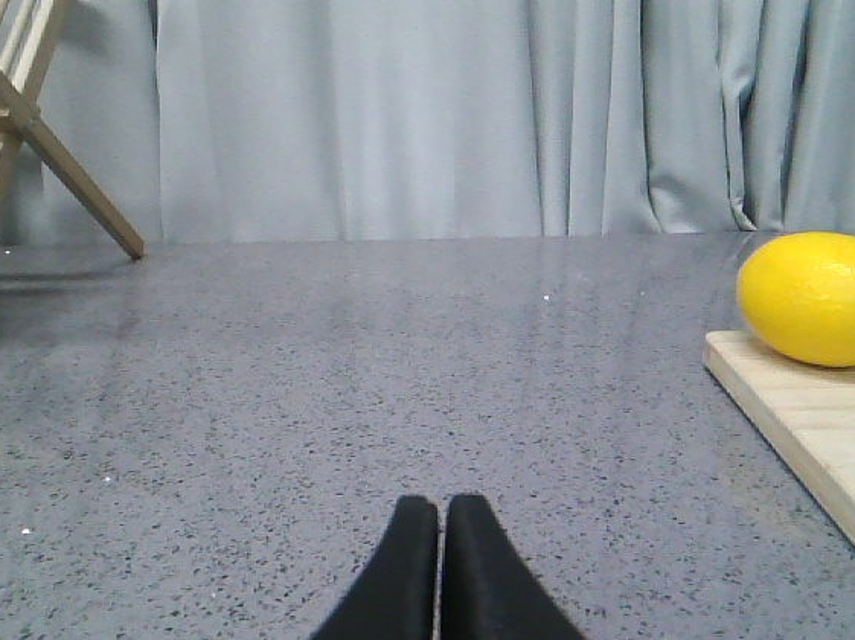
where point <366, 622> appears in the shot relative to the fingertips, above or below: below
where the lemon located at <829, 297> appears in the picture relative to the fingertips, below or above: above
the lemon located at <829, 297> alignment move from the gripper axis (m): 0.179 right / 0.033 down
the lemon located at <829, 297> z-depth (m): 0.344
